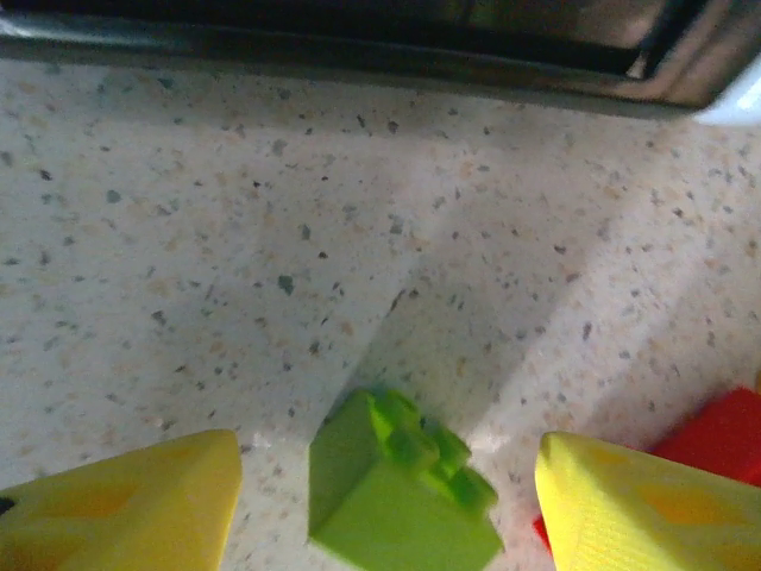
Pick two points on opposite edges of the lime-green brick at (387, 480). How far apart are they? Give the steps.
Actual size: about 3.5 cm
Opposite edges: (309, 480), (484, 480)
Size in the image = 484 - 309 = 175 px
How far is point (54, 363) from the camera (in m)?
0.097
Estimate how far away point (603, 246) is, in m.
0.109
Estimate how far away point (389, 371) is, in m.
0.108
